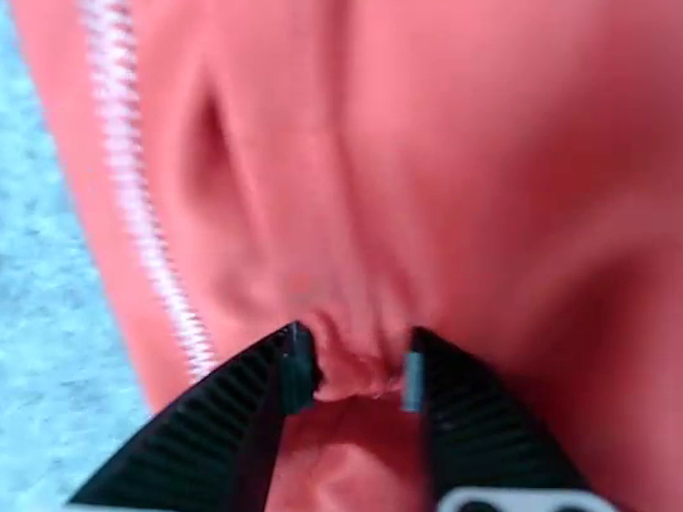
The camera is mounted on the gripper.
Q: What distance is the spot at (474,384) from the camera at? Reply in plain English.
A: I'd estimate 4.1 inches.
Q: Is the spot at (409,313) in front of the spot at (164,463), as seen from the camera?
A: Nope.
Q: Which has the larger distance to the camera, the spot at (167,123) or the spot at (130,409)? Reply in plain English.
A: The more distant is the spot at (130,409).
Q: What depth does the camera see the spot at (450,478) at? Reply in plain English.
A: Depth: 3.3 inches.
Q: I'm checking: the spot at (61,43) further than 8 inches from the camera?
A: Nope.
